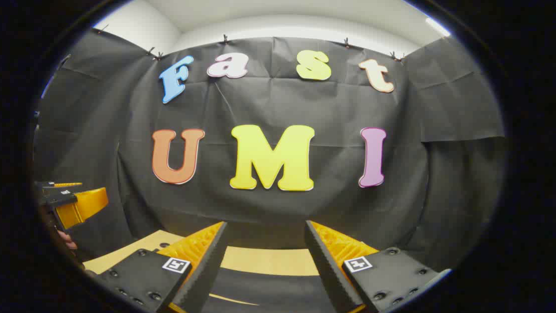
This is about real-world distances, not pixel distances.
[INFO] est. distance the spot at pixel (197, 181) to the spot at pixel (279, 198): 394 mm.
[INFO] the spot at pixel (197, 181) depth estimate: 682 mm.
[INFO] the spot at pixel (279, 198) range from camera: 687 mm.
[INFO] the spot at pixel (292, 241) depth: 667 mm.
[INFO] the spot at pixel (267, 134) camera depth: 722 mm.
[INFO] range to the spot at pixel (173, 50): 727 mm.
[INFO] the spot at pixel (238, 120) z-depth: 722 mm.
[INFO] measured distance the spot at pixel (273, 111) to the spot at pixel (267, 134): 131 mm.
